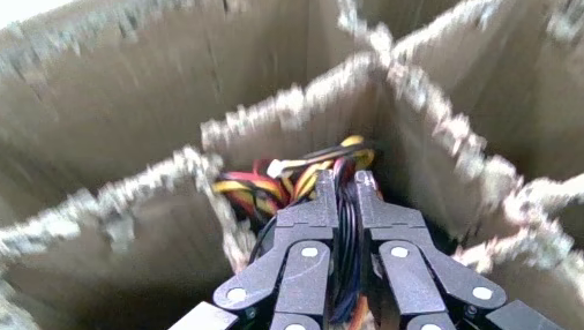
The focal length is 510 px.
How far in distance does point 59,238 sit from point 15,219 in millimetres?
32

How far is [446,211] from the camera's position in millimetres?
217

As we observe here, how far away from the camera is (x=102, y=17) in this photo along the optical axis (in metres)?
0.179

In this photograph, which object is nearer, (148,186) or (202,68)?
(148,186)

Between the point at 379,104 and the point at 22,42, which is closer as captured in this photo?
the point at 22,42

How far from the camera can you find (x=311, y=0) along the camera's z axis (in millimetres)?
239

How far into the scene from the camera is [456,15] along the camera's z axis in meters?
0.217

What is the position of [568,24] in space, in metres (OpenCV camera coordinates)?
(0.127, -0.064, 0.227)

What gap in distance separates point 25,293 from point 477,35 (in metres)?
0.213

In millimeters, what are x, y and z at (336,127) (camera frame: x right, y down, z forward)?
(19, -16, 216)

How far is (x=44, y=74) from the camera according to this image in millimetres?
180

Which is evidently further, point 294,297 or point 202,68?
point 202,68

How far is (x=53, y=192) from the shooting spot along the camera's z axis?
217 mm

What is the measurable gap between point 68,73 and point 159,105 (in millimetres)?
44

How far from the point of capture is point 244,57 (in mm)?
236

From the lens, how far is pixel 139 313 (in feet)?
0.789

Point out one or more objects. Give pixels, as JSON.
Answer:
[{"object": "wires", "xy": [346, 248]}]

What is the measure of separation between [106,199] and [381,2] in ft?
0.599
